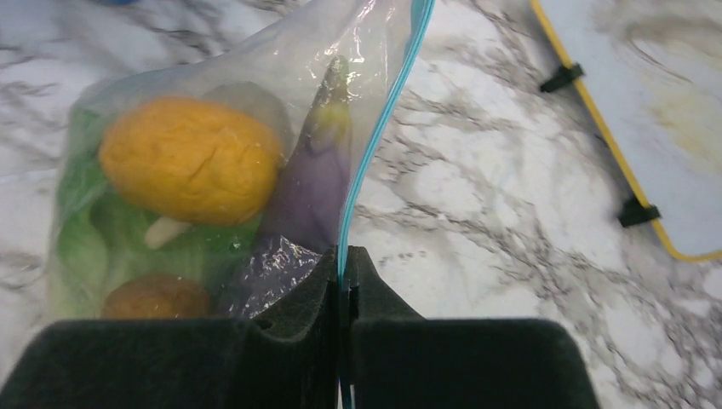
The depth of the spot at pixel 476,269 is 0.334 m.
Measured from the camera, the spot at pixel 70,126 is 0.271 m away.
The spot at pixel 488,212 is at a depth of 0.337 m.
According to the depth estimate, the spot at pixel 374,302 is 0.087 m from the camera.
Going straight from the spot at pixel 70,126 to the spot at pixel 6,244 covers 0.097 m.
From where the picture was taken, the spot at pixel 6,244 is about 0.266 m away.
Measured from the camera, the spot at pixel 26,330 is 0.267 m away.
